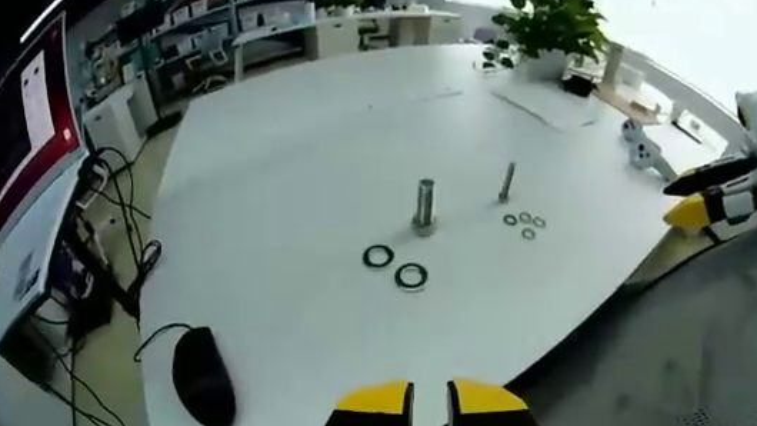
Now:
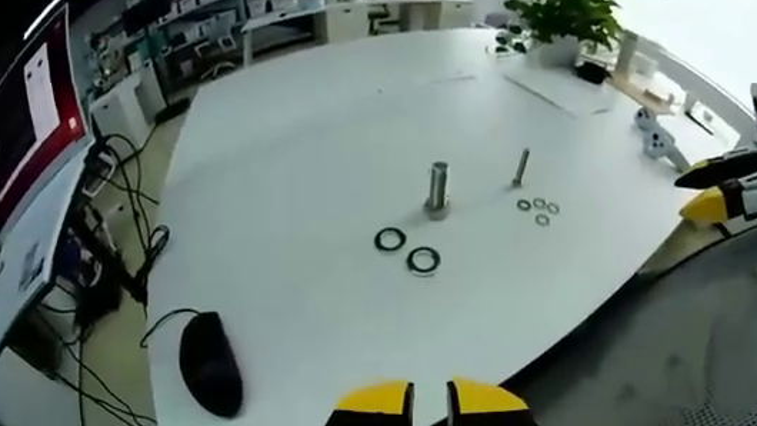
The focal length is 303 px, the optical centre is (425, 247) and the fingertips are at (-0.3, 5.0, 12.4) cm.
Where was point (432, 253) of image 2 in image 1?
[420, 269]
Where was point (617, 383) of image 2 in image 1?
[612, 392]
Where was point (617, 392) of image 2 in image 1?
[612, 401]
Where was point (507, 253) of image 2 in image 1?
[494, 268]
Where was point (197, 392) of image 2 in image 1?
[191, 406]
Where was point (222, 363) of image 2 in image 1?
[215, 378]
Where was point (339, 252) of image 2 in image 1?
[328, 267]
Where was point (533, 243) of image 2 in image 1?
[520, 258]
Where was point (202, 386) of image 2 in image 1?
[195, 400]
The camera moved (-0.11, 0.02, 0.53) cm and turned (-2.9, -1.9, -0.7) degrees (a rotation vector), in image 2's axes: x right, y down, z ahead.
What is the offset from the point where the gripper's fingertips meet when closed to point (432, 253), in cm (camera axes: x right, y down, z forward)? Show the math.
In image 1: (420, 269)
Lens distortion: small
Without the rotation = (420, 269) rotated by (2.9, 1.9, 0.7) degrees = (430, 254)
Shift in x = 430 − 432 = -2 px, too small to triangulate
Depth ≈ 32.6 cm
Right of the camera = (x − centre x) × depth ÷ focal length = (432 − 425) × 32.6 ÷ 303 = 0.8 cm
Down from the camera = (y − centre y) × depth ÷ focal length = (253 − 247) × 32.6 ÷ 303 = 0.6 cm
Offset = (right, down, depth) − fingertips = (0.8, 0.6, 32.6) − (-0.3, 5.0, 12.4) = (1.1, -4.4, 20.2) cm
Would closing now pinch that exact spot? no
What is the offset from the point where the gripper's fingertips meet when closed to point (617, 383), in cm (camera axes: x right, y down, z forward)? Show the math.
In image 1: (612, 392)
Lens distortion: too large to triangulate
Depth ≈ 23.4 cm
Right of the camera ≈ 19.1 cm
Down from the camera ≈ 13.5 cm
Offset = (right, down, depth) − fingertips = (19.1, 13.5, 23.4) − (-0.3, 5.0, 12.4) = (19.4, 8.5, 11.0) cm
Would closing now pinch that exact spot? no
